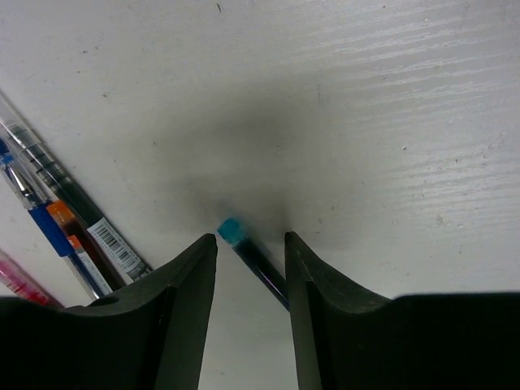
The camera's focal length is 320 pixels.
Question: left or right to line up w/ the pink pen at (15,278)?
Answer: I'd say left.

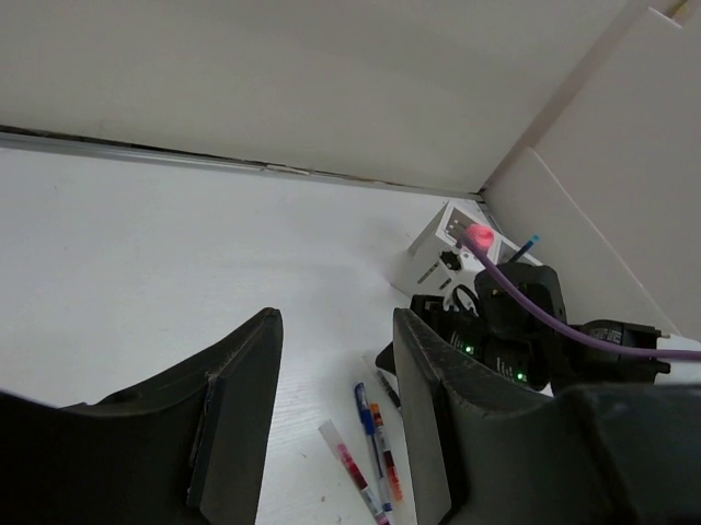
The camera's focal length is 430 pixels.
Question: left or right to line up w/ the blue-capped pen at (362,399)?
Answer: I'd say right.

